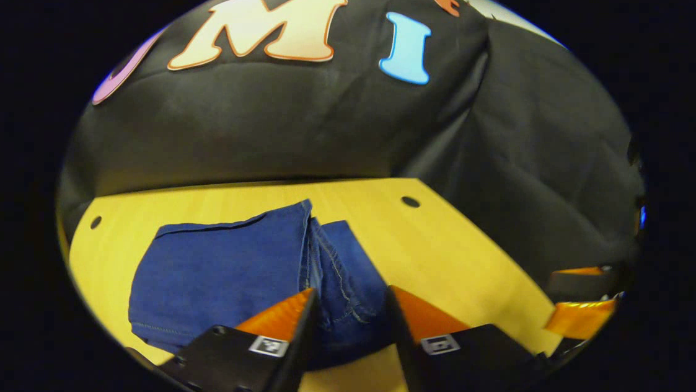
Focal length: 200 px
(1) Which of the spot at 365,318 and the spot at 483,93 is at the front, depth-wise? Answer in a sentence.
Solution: The nearer one is the spot at 365,318.
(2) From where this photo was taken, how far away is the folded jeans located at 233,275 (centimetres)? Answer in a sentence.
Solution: That's 19 cm.
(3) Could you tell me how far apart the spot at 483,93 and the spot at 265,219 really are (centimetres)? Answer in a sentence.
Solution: I get 65 cm.
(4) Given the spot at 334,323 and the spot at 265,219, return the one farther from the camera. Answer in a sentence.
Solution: I'd go with the spot at 265,219.
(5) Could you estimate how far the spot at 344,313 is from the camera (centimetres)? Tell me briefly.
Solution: Maybe 17 cm.
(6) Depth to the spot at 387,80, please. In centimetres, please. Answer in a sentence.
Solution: It's roughly 37 cm from the lens.
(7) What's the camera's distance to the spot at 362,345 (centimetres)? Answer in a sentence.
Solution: It's 13 cm away.
